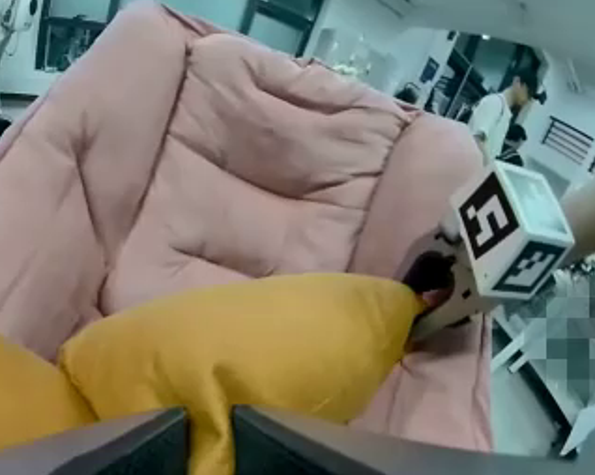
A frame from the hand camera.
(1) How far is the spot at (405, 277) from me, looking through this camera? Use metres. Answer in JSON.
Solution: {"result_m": 0.325}
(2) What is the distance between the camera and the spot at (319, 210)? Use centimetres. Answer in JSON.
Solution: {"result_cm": 44.7}
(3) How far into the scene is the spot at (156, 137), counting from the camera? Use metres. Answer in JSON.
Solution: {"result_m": 0.373}
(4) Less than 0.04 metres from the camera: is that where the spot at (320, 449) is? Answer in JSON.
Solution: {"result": false}
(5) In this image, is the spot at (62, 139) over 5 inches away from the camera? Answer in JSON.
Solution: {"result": true}
